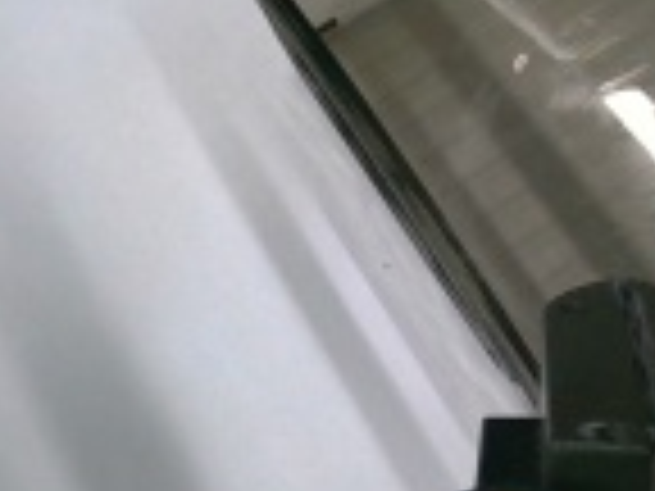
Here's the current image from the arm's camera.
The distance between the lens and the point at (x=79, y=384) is 23.6 centimeters.
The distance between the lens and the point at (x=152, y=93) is 26.6 centimeters.
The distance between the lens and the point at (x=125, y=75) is 27.2 centimeters.
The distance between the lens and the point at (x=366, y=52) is 24.8 centimeters.
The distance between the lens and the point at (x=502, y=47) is 23.5 centimeters.
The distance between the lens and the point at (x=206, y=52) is 26.7 centimeters.
